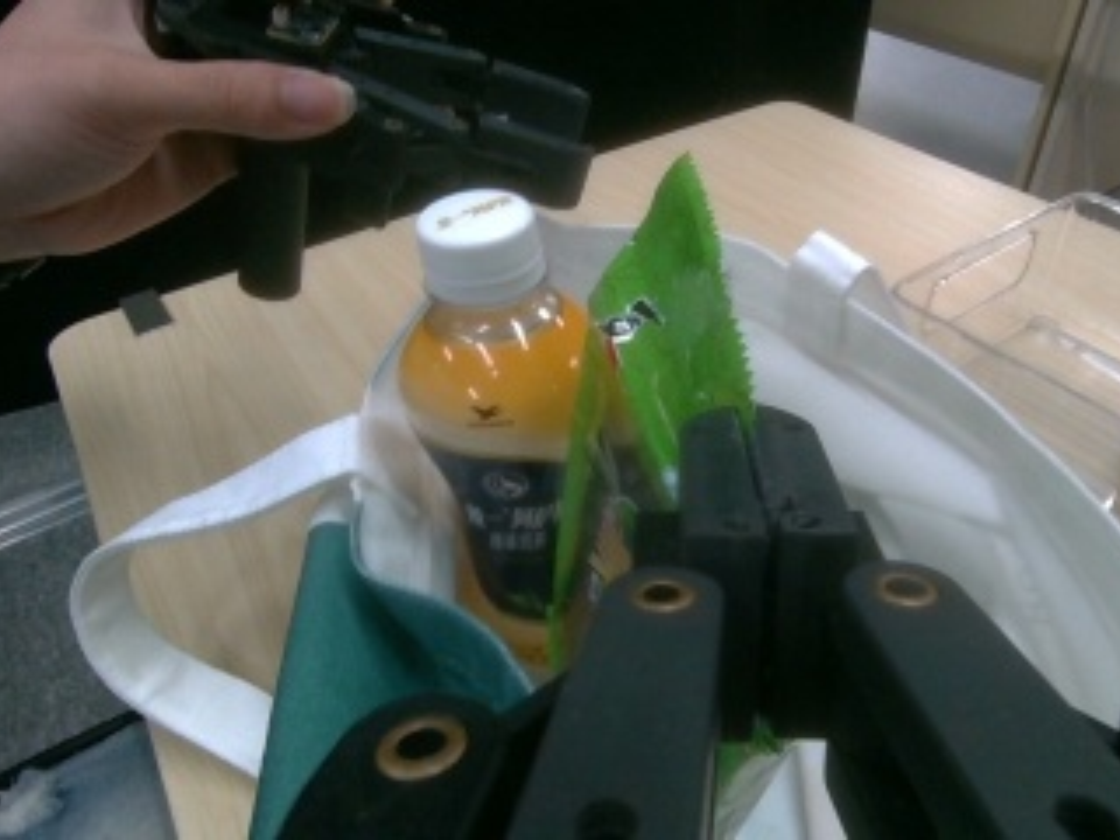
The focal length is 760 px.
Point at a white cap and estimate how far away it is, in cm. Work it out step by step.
Location: (474, 239)
Opposite edges: (421, 246), (544, 246)
Span in the image = 544 − 421 = 123 px
True span ≈ 2.9 cm
Depth = focal length × true span ÷ span in the image = 760 × 2.9 ÷ 123 = 17.9 cm
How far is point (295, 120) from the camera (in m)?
0.230
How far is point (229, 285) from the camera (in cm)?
47.9
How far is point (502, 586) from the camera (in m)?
0.235
